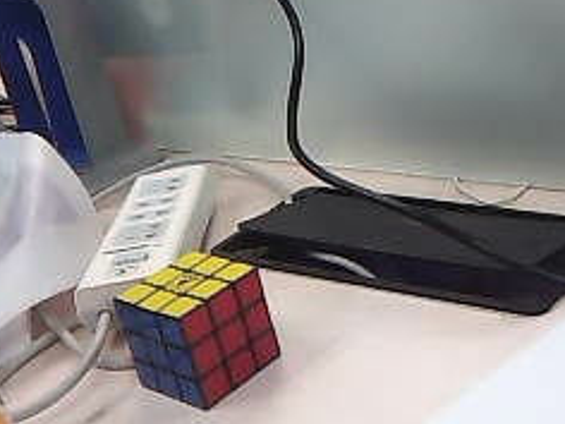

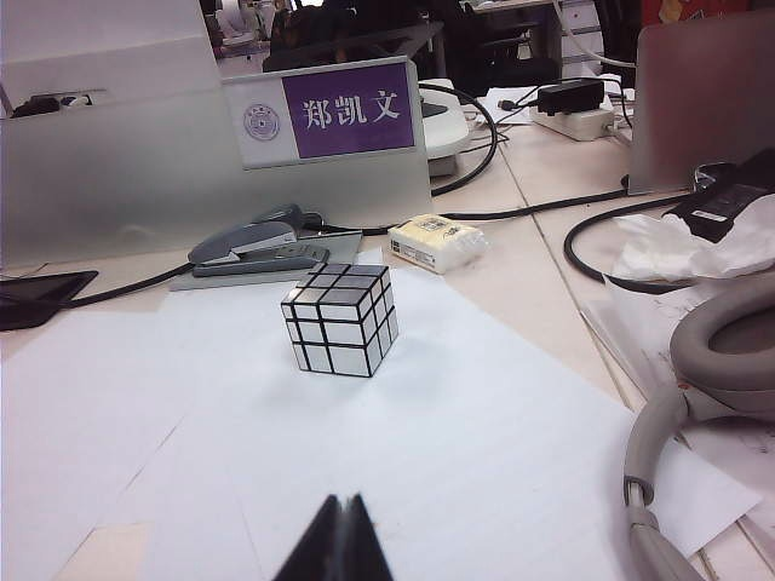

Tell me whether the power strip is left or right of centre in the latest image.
right

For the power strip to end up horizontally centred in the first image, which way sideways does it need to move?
right

